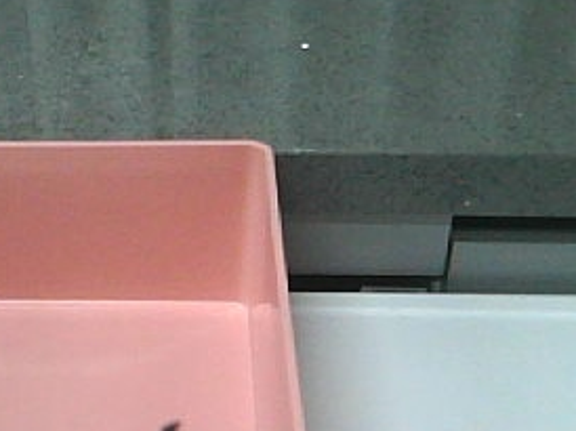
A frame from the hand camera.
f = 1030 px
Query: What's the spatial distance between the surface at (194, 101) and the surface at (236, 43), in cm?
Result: 11 cm
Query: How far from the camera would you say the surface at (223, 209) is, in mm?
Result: 563 mm
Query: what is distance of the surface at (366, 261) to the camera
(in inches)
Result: 25 in
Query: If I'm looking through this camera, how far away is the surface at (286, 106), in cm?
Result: 63 cm
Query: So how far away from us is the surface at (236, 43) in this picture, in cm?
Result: 72 cm
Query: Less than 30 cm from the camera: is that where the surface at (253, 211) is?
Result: no
